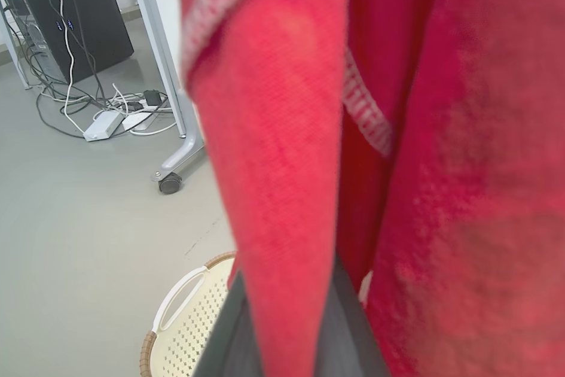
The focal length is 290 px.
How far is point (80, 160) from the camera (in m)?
0.991
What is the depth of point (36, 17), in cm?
131.2
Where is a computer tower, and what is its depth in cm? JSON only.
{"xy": [32, 5], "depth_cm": 128.7}
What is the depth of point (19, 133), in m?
1.157
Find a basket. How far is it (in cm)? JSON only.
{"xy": [176, 339], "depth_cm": 43.6}
